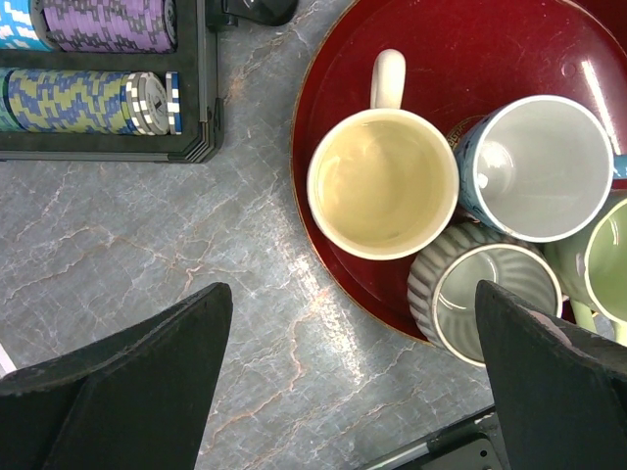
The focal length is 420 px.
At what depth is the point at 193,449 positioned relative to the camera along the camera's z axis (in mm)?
118

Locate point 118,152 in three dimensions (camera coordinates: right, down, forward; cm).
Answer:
(-12.8, -5.5, 29.2)

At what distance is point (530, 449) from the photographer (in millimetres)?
97

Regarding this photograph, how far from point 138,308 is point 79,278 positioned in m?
0.052

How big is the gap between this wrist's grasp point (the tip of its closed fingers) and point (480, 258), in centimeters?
17.7

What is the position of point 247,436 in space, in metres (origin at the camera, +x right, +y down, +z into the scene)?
(-0.056, 0.173, 0.370)

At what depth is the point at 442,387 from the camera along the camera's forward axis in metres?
0.355

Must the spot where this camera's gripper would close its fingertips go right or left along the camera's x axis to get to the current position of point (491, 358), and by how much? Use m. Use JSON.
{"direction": "right", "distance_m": 0.041}

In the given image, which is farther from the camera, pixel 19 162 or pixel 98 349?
pixel 19 162

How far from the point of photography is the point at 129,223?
351 mm

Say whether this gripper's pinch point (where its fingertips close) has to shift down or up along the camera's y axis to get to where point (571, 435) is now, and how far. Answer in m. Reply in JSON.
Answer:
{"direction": "down", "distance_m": 0.020}

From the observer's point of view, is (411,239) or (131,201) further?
(131,201)

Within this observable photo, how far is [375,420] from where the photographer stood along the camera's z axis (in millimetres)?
362

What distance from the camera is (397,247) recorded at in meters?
0.259

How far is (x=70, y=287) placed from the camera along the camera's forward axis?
0.361 metres

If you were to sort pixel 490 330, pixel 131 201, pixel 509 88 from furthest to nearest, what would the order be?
pixel 131 201 → pixel 509 88 → pixel 490 330

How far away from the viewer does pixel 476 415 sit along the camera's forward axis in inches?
14.07

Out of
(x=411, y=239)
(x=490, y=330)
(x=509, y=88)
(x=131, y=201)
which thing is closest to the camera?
(x=490, y=330)

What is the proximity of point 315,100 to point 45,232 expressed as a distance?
238mm

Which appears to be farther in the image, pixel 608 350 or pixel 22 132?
pixel 22 132

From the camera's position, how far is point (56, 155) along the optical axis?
29.7 centimetres

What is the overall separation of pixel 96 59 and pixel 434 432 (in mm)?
384

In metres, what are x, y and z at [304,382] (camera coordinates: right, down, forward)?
(-0.007, 0.125, 0.361)

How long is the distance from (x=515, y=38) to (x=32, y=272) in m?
0.424

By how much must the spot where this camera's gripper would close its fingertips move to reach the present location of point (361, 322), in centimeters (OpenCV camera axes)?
(2.8, 5.4, 20.3)

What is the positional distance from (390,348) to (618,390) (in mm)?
299

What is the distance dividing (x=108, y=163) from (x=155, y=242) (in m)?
0.071
